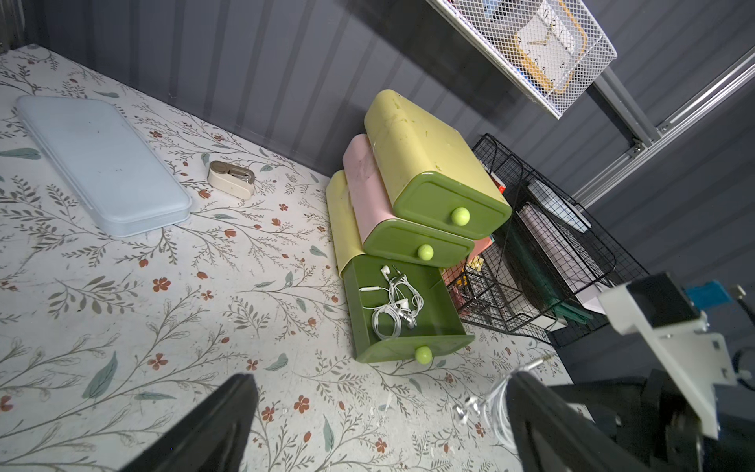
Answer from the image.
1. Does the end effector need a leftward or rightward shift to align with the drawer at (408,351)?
Right.
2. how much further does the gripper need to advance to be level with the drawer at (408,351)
0.200 metres.
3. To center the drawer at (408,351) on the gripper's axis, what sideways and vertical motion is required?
Right: 0.043 metres; down: 0.215 metres.
